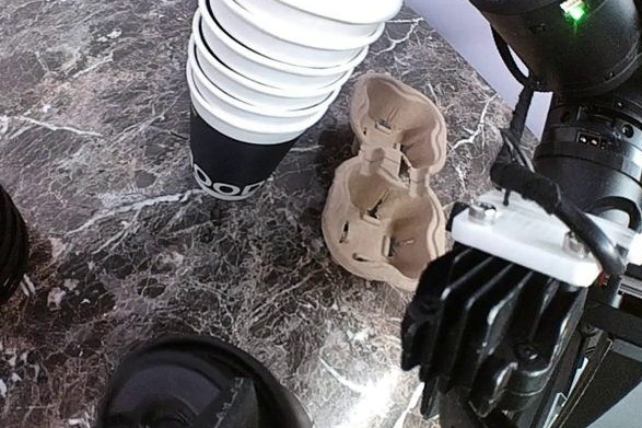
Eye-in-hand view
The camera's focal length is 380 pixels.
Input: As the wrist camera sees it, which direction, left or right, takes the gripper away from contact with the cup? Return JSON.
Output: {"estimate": "right"}
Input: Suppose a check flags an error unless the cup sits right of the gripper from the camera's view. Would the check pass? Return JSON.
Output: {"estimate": "no"}
